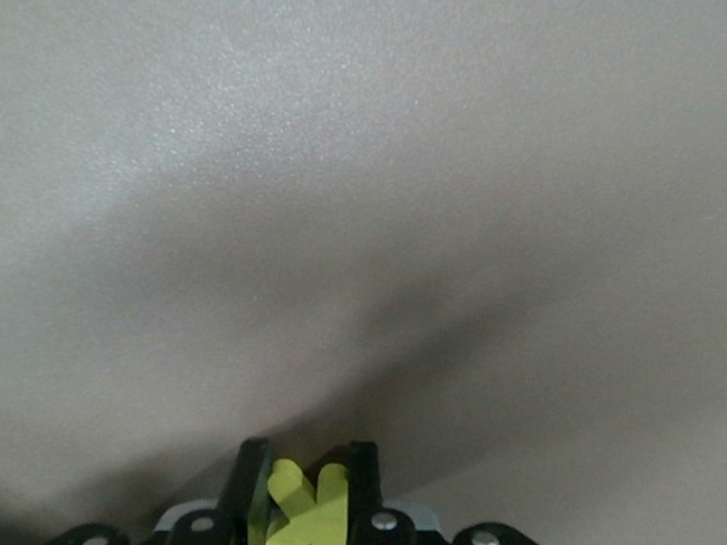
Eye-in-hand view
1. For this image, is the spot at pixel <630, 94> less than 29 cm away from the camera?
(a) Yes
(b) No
a
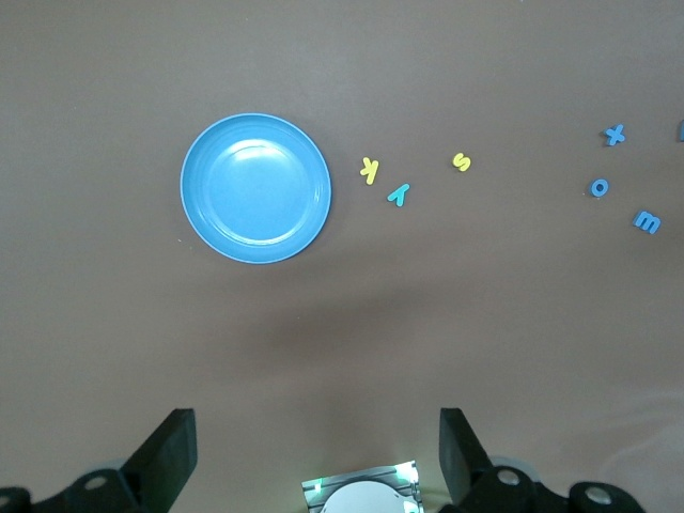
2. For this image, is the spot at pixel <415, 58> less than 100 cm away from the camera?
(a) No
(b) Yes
b
